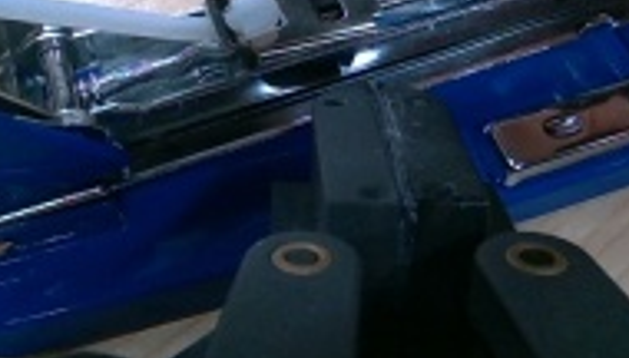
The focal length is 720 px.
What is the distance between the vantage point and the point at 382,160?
72mm

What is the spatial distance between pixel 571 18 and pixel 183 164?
0.216 feet

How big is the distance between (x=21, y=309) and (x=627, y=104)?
0.324ft

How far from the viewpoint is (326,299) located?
5.7 centimetres

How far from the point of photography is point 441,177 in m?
0.070

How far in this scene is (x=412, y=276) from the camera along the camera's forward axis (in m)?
0.070

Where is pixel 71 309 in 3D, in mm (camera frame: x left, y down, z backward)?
(34, 18, -101)

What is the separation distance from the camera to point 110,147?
9.5 centimetres

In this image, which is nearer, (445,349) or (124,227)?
(445,349)

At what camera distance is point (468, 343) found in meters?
0.073

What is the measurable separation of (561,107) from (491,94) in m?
0.011

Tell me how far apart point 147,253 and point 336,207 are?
0.047 meters

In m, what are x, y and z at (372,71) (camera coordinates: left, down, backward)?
(-0.008, -0.015, -0.101)

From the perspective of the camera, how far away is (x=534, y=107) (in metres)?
0.116

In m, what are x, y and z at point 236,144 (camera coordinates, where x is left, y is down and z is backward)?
(0.011, -0.005, -0.102)

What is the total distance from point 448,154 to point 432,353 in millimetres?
20

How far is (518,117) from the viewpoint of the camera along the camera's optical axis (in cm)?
11.4

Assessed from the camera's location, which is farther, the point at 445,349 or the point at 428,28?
the point at 428,28

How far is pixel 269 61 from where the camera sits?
99 millimetres

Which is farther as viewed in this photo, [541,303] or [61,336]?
[61,336]

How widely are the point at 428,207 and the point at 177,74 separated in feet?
0.149
